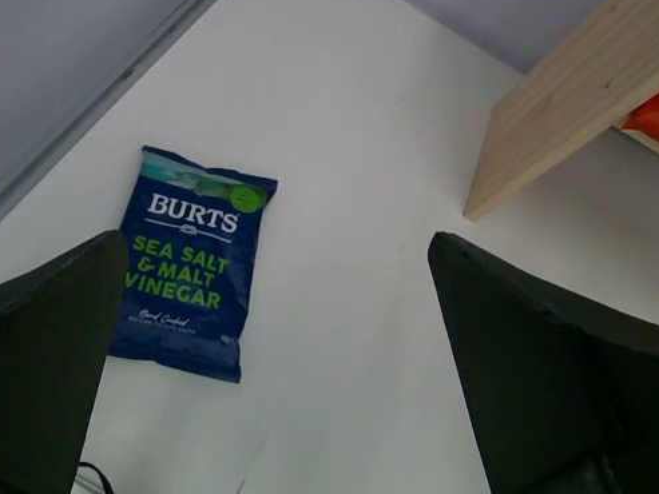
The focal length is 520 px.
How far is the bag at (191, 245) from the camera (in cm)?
46.0
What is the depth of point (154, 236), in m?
0.448
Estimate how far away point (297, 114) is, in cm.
59.9
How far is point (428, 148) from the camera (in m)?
0.637
